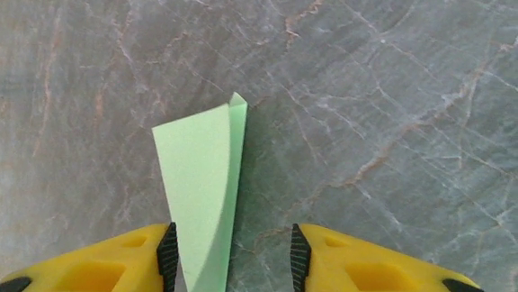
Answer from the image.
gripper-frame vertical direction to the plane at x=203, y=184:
down
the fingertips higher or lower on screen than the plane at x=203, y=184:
lower
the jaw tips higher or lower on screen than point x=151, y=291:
higher
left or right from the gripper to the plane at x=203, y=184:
left
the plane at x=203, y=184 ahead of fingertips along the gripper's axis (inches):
3.9
